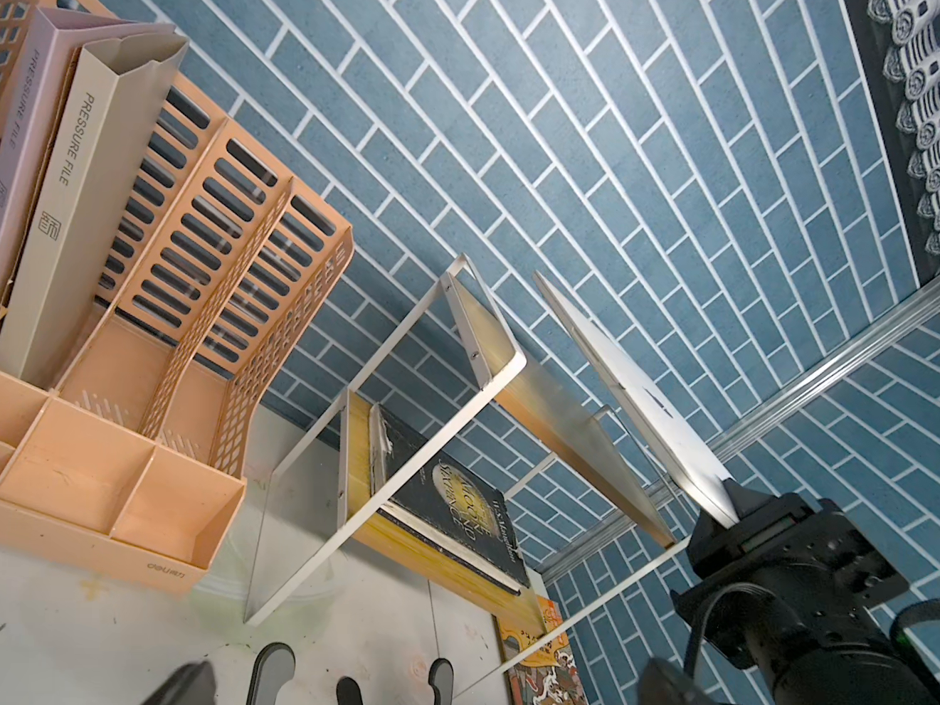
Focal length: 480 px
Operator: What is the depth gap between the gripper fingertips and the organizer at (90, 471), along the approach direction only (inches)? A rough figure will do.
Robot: 10
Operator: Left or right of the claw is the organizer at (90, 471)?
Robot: left
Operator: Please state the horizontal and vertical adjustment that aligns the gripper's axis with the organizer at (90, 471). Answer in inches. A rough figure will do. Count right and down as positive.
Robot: [-11, 6]
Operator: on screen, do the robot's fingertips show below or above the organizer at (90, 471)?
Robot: below
